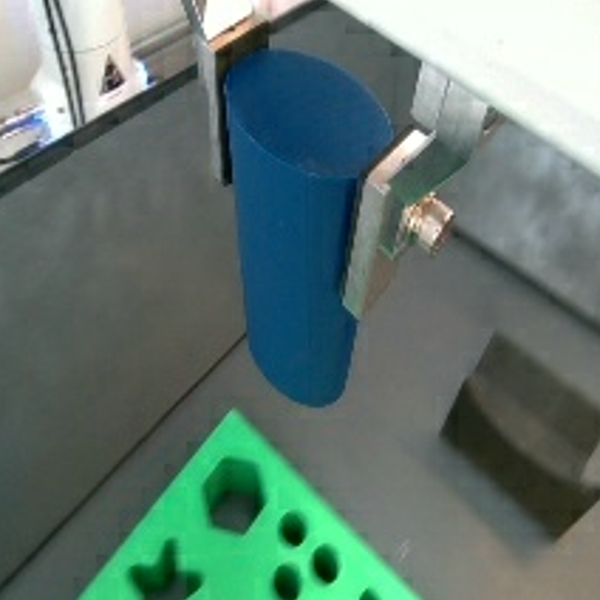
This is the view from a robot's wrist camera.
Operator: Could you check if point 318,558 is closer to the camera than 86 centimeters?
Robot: Yes
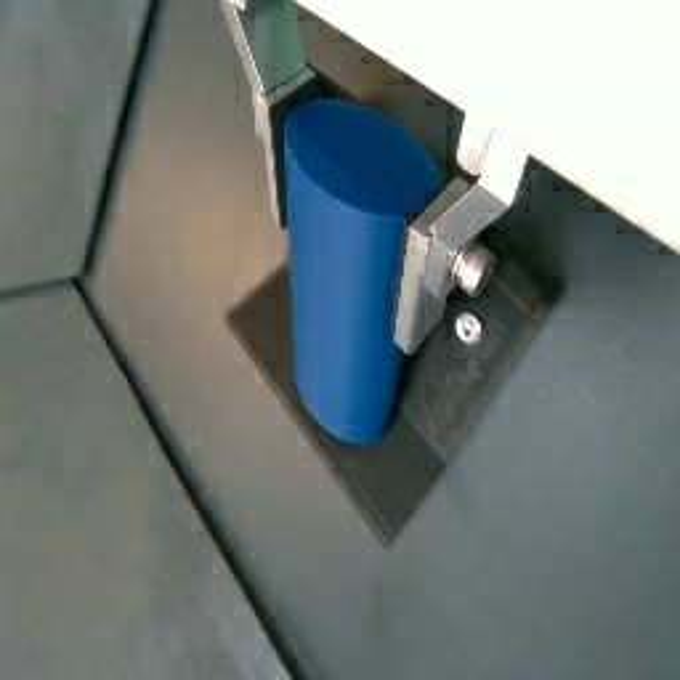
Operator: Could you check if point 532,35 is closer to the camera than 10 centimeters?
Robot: Yes
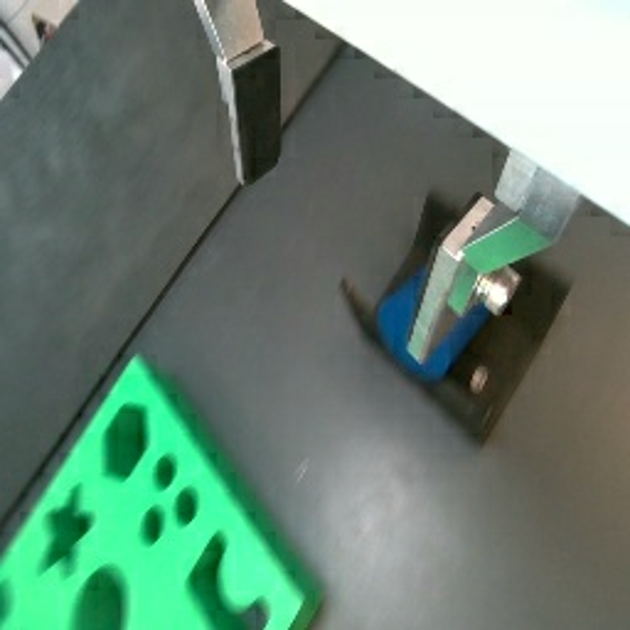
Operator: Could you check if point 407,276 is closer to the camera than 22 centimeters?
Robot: No
